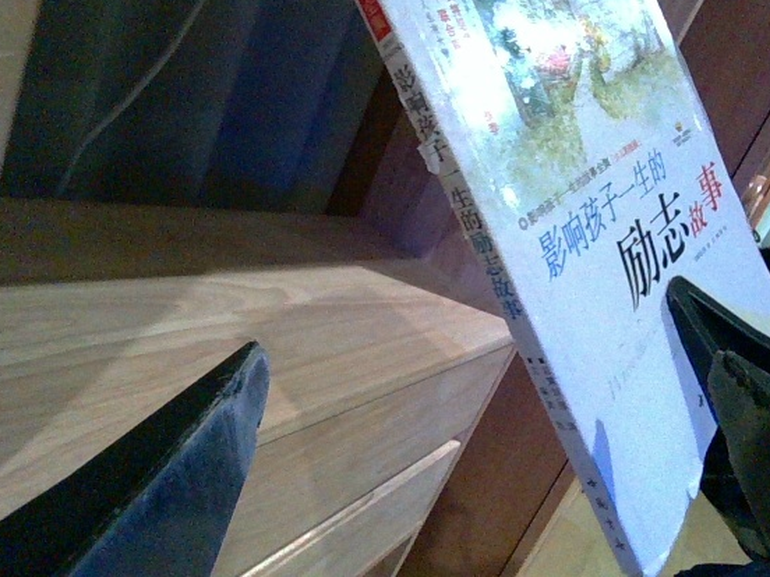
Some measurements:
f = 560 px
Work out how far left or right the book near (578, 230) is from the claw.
right by 0.034 metres

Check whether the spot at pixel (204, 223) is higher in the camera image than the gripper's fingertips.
yes

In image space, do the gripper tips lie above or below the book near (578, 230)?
below

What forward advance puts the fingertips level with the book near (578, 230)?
approx. 0.071 metres

